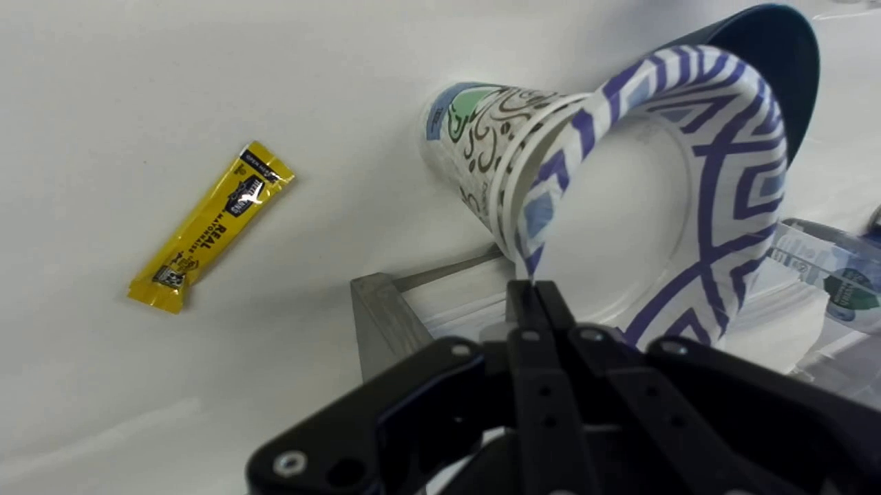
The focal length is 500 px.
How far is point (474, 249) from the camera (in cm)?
37.6
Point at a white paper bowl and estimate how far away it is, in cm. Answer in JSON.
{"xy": [633, 200], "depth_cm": 23.3}
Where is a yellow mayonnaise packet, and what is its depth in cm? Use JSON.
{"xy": [213, 227], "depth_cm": 27.8}
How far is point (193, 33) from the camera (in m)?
0.237
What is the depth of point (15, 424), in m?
0.282
